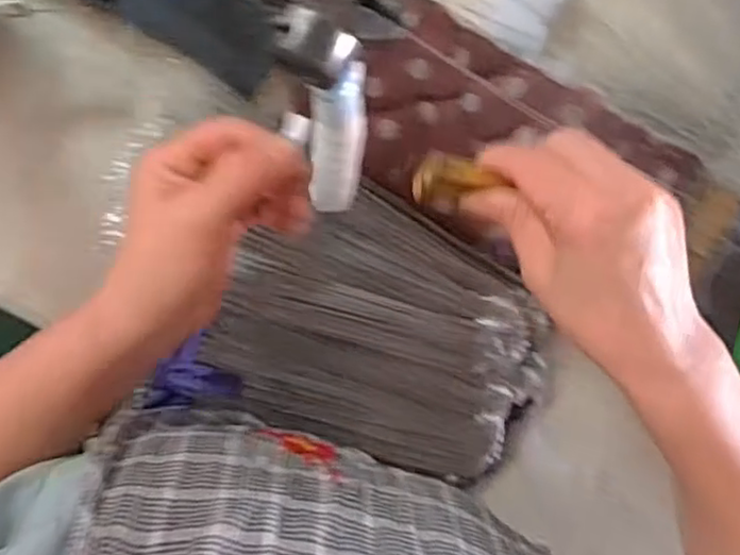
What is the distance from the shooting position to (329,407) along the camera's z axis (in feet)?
1.61

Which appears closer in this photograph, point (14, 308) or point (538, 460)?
point (14, 308)

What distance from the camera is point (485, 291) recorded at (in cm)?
45.5

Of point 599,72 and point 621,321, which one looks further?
point 599,72

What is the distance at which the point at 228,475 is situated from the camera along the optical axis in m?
0.32

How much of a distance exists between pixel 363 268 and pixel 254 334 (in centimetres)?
8.2

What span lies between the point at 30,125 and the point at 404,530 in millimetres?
348

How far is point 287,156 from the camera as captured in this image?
1.070ft

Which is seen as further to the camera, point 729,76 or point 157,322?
point 729,76

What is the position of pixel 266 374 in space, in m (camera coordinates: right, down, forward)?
(-0.068, 0.064, 0.481)

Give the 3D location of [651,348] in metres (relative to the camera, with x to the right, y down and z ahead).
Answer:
(0.120, 0.030, 0.309)

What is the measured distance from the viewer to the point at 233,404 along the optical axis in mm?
477

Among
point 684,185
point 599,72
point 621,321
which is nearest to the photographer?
point 621,321

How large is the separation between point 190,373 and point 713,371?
0.30m

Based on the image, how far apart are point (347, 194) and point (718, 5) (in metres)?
0.29

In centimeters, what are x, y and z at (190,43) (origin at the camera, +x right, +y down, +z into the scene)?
(-10.8, -14.1, 44.0)

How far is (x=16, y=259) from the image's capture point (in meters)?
0.48

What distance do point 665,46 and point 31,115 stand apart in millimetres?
429

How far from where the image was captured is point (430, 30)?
0.42 m

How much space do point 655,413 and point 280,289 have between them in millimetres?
241

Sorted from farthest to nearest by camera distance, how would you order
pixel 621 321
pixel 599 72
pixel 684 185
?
pixel 599 72
pixel 684 185
pixel 621 321

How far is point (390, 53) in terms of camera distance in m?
0.43

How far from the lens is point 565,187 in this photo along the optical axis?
1.042 feet
